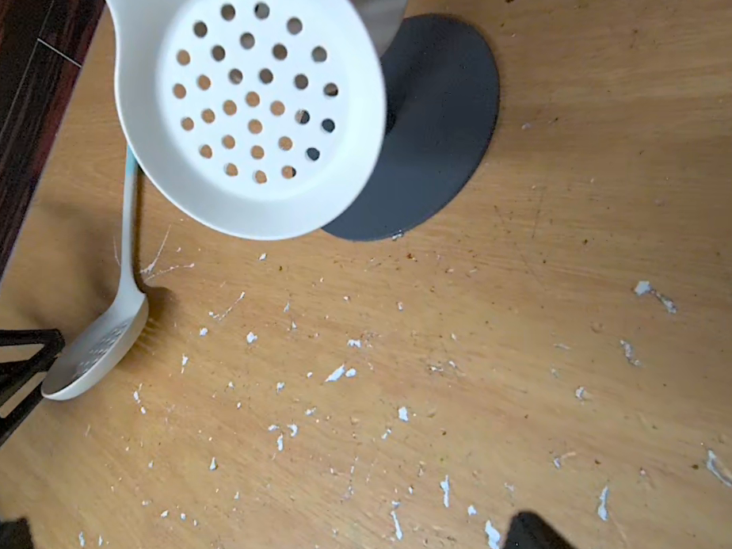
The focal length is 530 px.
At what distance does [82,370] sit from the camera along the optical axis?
0.396 m

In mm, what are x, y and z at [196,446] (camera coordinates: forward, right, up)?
(350, -117, -108)

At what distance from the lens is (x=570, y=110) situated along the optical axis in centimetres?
27.8

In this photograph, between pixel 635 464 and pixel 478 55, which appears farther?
pixel 478 55

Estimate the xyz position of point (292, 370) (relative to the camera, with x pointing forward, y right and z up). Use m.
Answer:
(0.324, -0.047, -0.054)

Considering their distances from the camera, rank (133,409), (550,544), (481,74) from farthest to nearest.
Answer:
(133,409) → (481,74) → (550,544)

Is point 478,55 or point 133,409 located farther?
point 133,409

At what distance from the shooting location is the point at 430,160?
0.306 m

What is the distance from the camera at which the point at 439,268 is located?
0.292m

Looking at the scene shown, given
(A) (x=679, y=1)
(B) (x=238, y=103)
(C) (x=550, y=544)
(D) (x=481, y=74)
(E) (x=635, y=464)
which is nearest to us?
(C) (x=550, y=544)

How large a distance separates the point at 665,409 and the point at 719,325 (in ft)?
0.114

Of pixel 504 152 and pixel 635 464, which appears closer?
pixel 635 464

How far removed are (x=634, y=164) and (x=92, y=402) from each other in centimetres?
41.5

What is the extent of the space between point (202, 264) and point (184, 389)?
0.089 m

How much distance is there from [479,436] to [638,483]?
0.059 metres

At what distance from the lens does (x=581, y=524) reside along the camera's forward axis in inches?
9.21

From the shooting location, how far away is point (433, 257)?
29.5cm

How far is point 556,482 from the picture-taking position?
0.793 feet

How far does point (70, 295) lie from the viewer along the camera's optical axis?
49.5cm

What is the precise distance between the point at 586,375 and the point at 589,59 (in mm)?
140

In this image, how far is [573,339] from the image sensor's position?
252mm

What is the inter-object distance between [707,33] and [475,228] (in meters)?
0.119

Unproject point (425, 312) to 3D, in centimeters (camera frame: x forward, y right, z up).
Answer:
(28.9, 2.7, -1.7)
